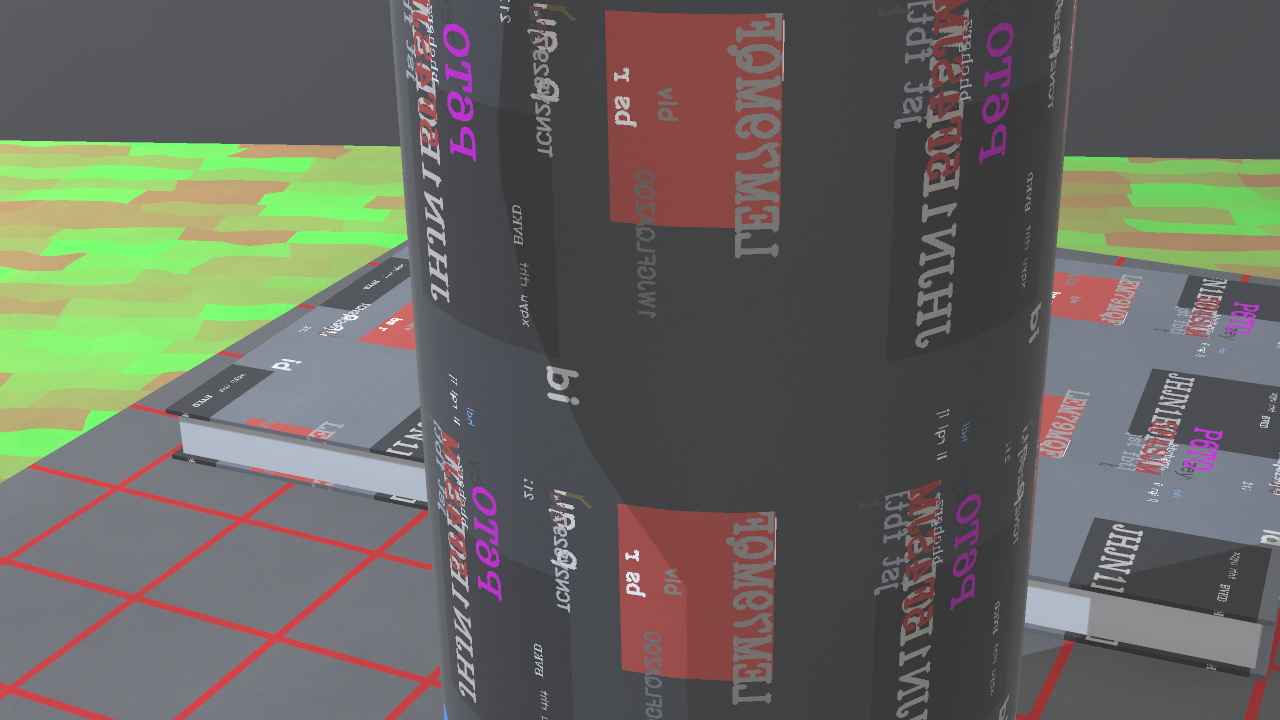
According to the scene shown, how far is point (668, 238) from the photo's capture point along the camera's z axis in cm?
17.5

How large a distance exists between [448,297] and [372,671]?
133 millimetres

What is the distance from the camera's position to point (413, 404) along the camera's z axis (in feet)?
1.246

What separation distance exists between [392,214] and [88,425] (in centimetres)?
14.5

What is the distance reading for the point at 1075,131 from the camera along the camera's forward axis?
2.484 ft

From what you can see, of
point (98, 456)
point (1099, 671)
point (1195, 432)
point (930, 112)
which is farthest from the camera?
point (98, 456)

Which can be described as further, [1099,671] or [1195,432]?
[1195,432]

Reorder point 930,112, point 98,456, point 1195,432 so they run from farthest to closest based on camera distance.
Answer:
point 98,456
point 1195,432
point 930,112

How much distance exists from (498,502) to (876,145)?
0.059 m

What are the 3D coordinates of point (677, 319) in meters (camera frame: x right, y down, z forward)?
(0.004, -0.004, 0.179)

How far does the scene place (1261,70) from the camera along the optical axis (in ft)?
2.424

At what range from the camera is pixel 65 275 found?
0.485 m

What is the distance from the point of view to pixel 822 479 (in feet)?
0.612

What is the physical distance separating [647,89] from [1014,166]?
4.1cm

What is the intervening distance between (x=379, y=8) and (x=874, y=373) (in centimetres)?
61.7

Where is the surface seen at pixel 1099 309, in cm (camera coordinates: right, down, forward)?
(10.7, -1.2, 42.0)

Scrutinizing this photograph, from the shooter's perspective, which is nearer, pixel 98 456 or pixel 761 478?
pixel 761 478

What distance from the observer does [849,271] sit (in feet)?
0.582

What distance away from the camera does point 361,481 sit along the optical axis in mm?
368

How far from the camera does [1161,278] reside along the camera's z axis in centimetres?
43.6

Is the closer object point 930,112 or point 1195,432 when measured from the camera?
point 930,112

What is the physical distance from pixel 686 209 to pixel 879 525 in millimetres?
42

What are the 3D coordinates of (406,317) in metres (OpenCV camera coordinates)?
(-0.055, -0.010, 0.422)
